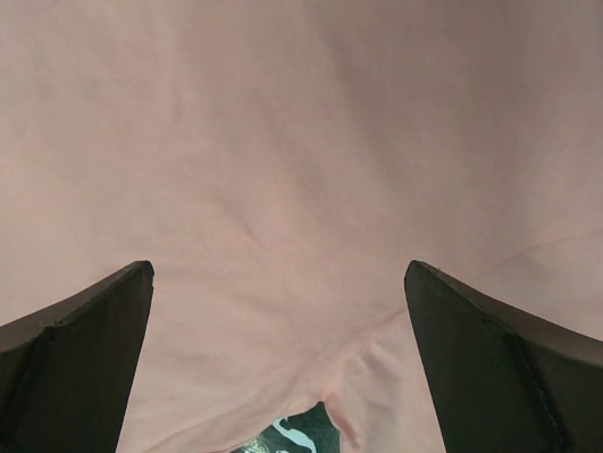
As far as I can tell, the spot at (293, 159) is 9 inches from the camera.
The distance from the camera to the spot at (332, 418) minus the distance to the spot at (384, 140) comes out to 3 inches.
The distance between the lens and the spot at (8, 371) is 3 inches.
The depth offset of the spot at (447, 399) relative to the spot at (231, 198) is -5 inches.
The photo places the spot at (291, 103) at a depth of 9 inches.
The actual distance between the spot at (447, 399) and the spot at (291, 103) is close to 6 inches.
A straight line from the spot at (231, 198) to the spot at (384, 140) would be 4 inches long.
